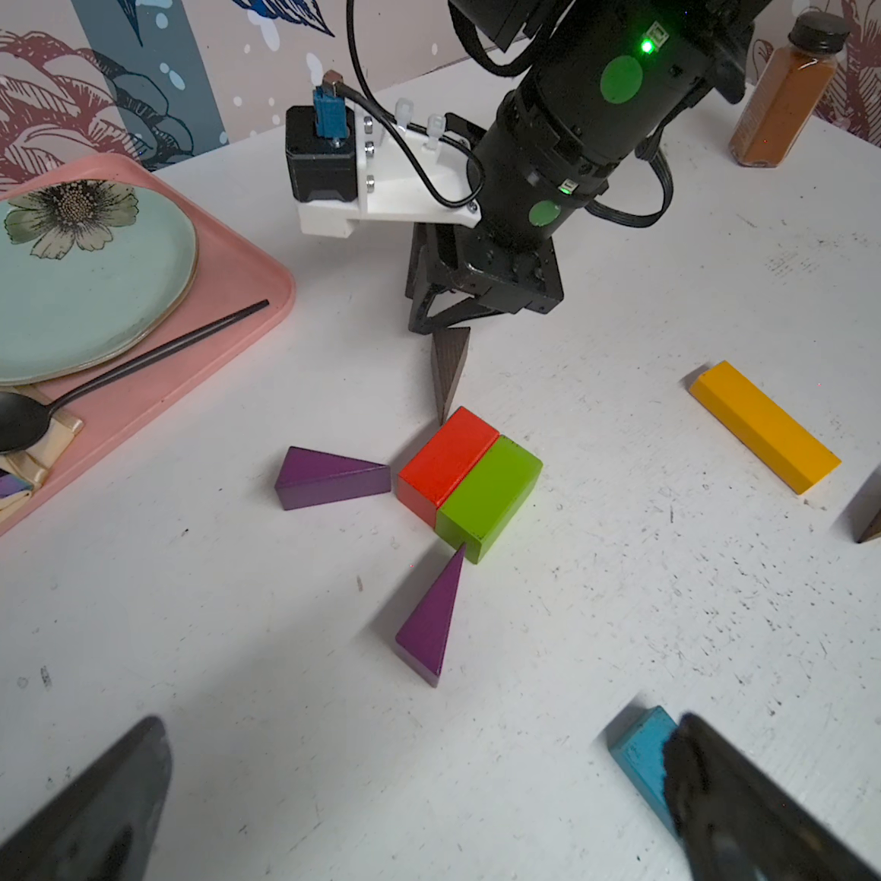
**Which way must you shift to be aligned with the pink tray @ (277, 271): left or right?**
Confirmed: left.

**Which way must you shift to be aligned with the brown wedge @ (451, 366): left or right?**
Confirmed: right.

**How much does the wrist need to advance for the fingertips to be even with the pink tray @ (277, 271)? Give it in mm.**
Roughly 347 mm.

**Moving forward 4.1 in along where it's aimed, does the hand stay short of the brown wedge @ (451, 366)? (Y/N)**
Y

